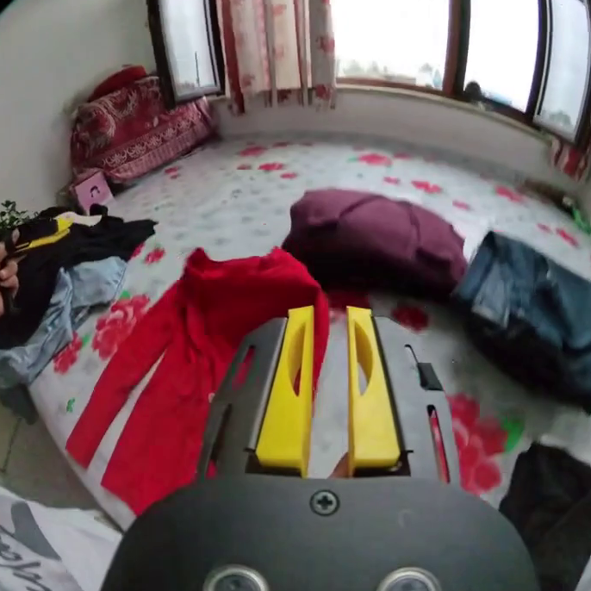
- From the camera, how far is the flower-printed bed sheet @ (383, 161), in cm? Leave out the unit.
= 138.0
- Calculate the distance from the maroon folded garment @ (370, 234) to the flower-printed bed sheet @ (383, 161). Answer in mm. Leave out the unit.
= 1141
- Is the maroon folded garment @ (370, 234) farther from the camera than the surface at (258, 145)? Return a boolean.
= false
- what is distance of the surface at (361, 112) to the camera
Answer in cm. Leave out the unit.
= 156.0
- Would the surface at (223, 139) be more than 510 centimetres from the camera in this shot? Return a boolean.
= false
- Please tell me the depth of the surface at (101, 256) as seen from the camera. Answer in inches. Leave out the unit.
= 29.2
